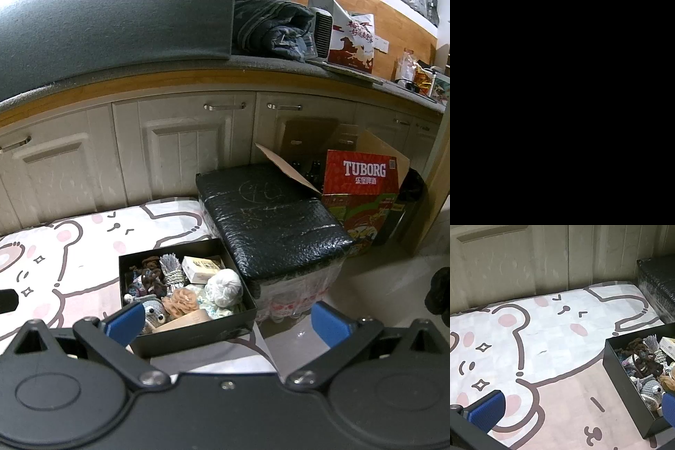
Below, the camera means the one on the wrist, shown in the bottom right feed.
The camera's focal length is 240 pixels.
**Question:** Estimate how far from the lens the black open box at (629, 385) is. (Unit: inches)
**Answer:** 14.2 in

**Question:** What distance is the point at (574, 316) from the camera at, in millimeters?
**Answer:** 571 mm

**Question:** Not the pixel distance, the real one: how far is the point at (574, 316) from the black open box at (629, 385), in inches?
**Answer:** 10.1 in

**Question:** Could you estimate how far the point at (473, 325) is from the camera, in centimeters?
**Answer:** 55.8 cm

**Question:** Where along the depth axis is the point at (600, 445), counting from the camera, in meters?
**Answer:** 0.344 m

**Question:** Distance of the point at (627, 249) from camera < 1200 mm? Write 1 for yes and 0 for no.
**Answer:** 1

